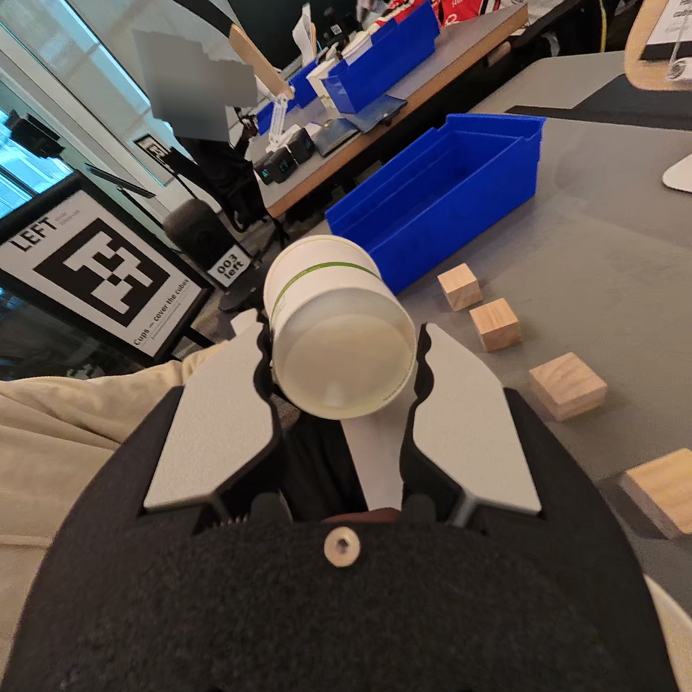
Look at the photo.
### If I drew a straight line from pixel (78,188) to pixel (308,103), how long would it be?
Options: 244.7 centimeters | 461.2 centimeters | 129.8 centimeters | 68.9 centimeters
129.8 centimeters

### depth check: pixel (650,586) vs pixel (448,452), which is farther
Options: pixel (650,586) | pixel (448,452)
pixel (650,586)

### Would you say pixel (308,103) is behind pixel (351,213), depth-wise, from the camera's view?
Options: Yes | No
Yes

### Work out which of pixel (261,239) and pixel (310,111) is closer to the camera.
Options: pixel (261,239) | pixel (310,111)
pixel (310,111)

### depth of pixel (78,188)
Options: 113.8 centimeters | 52.4 centimeters
52.4 centimeters

### What distance separates pixel (351,213) from pixel (310,111)?
Options: 227.6 centimeters | 106.3 centimeters
106.3 centimeters

